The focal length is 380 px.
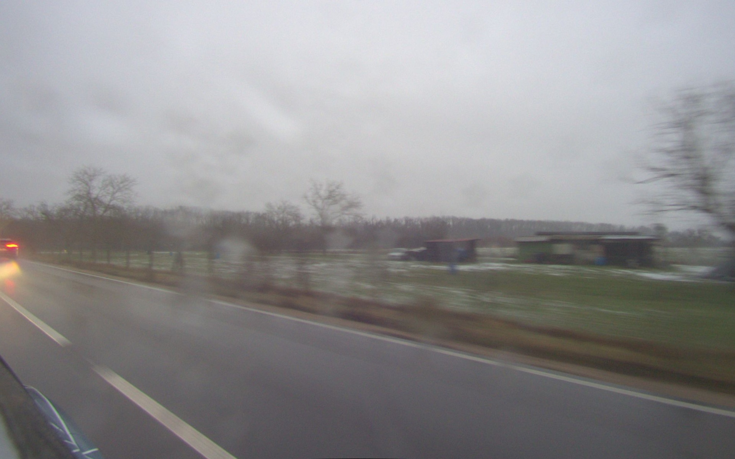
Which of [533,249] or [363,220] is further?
[363,220]

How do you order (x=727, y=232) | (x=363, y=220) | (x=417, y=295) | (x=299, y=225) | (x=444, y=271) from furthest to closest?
(x=299, y=225) → (x=363, y=220) → (x=444, y=271) → (x=727, y=232) → (x=417, y=295)

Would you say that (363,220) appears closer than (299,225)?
Yes

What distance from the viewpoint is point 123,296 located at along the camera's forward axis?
9.92m

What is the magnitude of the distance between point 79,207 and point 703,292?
204ft

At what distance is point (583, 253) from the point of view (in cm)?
3352

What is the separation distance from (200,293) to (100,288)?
3.30 m

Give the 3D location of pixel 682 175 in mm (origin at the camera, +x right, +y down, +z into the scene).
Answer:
(15273, -2438, 18174)

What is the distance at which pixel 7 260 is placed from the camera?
84.5ft

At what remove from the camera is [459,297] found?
15.7 metres

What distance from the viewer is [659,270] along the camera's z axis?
28156 millimetres

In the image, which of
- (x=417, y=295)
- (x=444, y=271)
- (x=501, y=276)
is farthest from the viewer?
(x=444, y=271)

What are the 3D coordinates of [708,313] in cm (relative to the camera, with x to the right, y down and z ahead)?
(1100, 264, 1213)

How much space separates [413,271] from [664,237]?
21644 millimetres

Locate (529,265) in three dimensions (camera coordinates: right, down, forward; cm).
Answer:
(1563, 334, 3557)

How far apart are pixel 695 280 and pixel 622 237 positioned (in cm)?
877

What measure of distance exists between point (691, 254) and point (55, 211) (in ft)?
249

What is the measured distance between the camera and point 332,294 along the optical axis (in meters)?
16.6

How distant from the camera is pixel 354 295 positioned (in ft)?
54.5

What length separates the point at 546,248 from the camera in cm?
3543

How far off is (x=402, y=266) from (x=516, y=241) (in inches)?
451

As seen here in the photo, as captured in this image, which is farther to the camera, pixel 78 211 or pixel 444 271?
pixel 78 211

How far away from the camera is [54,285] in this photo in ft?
41.2
